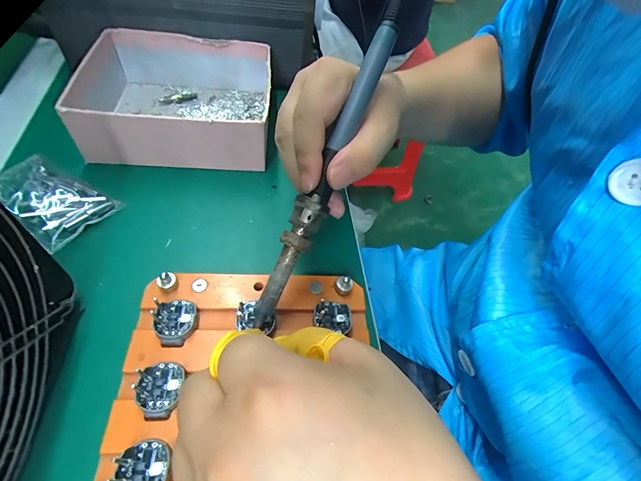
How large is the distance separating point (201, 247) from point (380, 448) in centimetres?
21.4

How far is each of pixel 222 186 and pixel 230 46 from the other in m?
0.154

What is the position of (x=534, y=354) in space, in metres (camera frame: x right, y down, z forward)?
(0.130, 0.069, 0.206)

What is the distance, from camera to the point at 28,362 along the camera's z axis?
0.180m

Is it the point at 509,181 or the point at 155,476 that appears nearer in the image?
the point at 155,476

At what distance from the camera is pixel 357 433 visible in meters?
0.101

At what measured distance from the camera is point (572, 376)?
0.644 ft

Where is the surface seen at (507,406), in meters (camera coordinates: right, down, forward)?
(0.117, 0.103, 0.211)

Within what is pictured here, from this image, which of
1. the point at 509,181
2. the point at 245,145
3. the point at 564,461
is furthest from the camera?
the point at 509,181

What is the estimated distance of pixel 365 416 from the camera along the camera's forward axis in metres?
0.105

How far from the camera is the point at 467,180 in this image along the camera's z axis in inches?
49.53

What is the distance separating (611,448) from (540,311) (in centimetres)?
7.9

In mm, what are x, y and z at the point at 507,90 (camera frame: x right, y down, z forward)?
(174, -140, 315)

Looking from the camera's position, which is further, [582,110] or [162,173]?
[162,173]

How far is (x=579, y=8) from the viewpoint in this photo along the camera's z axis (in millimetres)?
185

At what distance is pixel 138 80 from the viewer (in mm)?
366

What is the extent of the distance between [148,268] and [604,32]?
0.312 metres

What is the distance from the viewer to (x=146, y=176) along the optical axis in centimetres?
30.8

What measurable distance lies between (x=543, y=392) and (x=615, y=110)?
0.158 m

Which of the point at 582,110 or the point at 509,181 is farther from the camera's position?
the point at 509,181

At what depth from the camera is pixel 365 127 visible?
0.219 meters

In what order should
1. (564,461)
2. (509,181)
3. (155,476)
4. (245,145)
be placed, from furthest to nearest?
(509,181), (245,145), (564,461), (155,476)

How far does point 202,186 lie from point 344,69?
16.1cm
